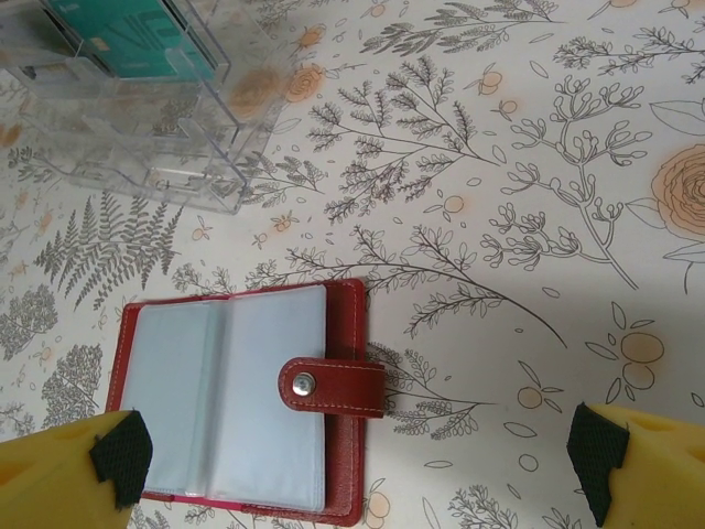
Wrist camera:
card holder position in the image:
(219, 397)
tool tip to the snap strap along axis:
6.7 centimetres
